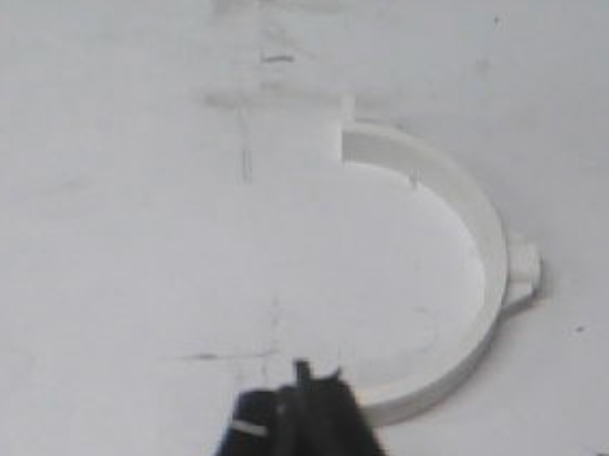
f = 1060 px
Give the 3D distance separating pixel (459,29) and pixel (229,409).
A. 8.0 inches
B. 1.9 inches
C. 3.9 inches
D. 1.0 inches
A.
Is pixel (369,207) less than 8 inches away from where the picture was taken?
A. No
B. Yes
A.
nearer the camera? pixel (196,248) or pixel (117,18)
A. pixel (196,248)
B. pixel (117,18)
A.
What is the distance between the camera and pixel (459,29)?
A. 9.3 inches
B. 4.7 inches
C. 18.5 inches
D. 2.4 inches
C.
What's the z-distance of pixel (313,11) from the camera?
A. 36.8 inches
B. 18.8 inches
B.
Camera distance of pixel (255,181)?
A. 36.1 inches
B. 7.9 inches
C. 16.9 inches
C.
